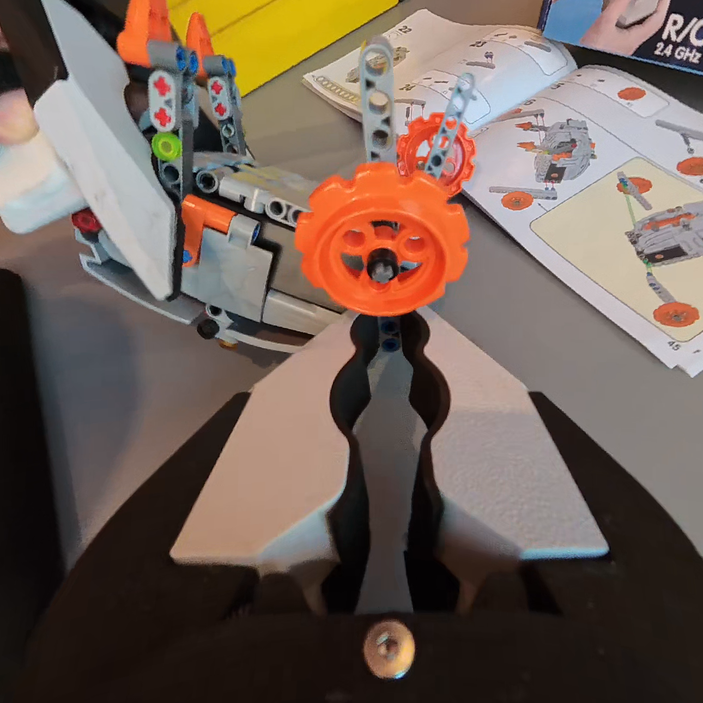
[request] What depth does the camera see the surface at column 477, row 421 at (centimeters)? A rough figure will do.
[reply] 9 centimeters from the camera.
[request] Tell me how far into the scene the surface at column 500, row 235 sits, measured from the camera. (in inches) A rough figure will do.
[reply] About 8 inches.
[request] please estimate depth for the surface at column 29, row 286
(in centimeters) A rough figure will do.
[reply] 33 centimeters, roughly.
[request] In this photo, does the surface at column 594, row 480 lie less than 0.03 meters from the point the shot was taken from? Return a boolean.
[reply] False
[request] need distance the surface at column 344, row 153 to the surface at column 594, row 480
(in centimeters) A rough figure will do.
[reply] Around 28 centimeters, point to point.
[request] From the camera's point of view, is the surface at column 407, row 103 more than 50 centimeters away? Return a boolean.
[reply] False
